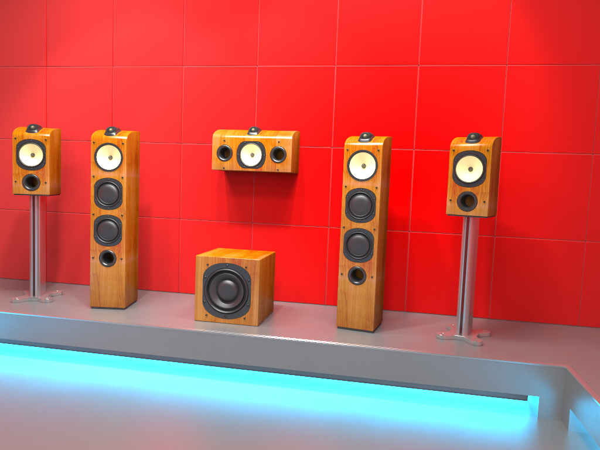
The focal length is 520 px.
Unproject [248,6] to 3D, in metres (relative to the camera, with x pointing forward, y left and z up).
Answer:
(3.28, 0.32, 1.38)

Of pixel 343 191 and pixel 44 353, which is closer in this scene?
pixel 343 191

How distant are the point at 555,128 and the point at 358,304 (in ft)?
5.04

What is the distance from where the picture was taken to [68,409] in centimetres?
226

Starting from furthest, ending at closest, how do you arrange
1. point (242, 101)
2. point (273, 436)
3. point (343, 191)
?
1. point (242, 101)
2. point (343, 191)
3. point (273, 436)

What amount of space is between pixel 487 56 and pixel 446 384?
1.88 meters

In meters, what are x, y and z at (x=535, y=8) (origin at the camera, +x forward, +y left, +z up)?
(2.96, -1.34, 1.23)

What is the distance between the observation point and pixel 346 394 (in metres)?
2.55

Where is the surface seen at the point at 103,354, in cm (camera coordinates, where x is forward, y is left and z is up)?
(298, 113, -74)

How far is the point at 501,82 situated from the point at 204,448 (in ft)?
8.22

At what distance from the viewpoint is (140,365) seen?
2.82 m

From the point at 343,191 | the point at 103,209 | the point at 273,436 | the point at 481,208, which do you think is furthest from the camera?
the point at 103,209

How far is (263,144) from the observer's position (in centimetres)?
309

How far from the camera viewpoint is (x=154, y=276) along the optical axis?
11.6ft

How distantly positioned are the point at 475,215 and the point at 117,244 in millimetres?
1960

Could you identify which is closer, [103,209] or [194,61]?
[103,209]

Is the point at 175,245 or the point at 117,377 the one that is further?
the point at 175,245

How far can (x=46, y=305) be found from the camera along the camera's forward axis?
9.97 feet

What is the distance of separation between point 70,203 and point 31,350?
1073mm

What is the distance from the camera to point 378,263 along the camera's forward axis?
2742 mm

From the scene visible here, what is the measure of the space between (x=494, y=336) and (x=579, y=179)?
1.05 metres

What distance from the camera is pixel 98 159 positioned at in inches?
116

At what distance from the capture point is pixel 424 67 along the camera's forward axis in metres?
3.10
